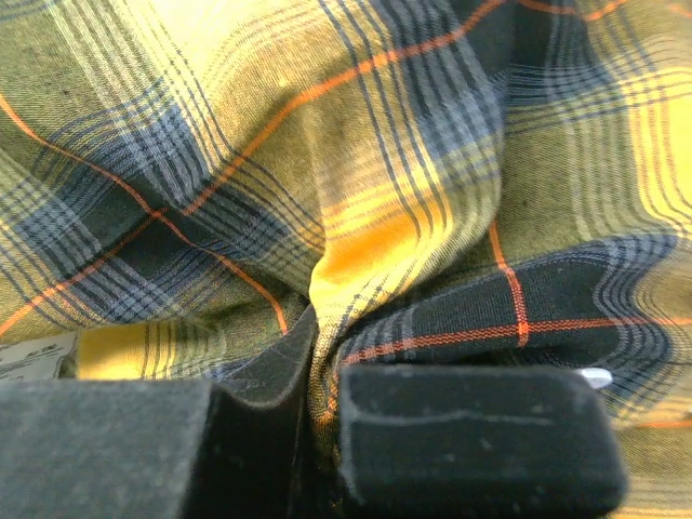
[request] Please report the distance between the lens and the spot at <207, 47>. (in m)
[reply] It's about 0.108 m away.
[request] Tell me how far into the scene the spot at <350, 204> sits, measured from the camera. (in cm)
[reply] Roughly 11.3 cm.
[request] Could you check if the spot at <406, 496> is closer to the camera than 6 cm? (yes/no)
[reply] yes
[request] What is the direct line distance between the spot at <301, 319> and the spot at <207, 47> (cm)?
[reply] They're about 7.6 cm apart.
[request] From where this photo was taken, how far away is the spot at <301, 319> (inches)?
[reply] The spot at <301, 319> sits about 4.7 in away.
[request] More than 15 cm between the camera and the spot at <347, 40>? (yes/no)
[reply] no
